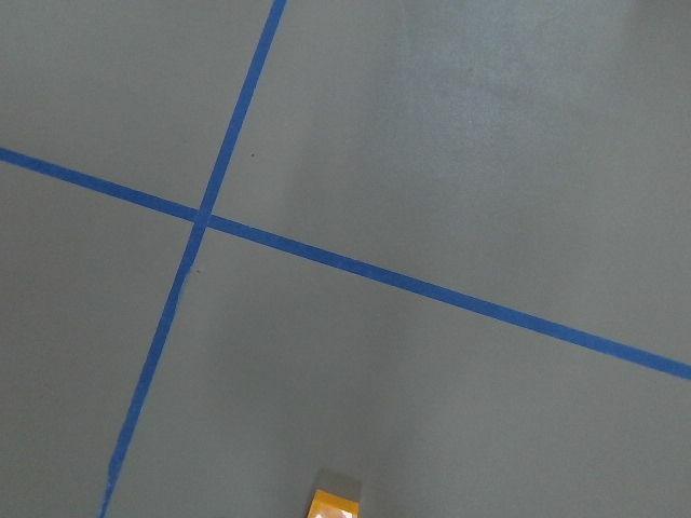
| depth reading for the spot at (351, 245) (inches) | 14.4 |
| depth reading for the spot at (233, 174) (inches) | 14.8 |
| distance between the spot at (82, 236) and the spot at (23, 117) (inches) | 4.3 |
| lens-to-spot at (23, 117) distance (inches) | 15.4 |
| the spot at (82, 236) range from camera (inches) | 14.9 |
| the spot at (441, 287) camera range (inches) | 14.1 |
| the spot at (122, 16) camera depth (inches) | 15.5 |
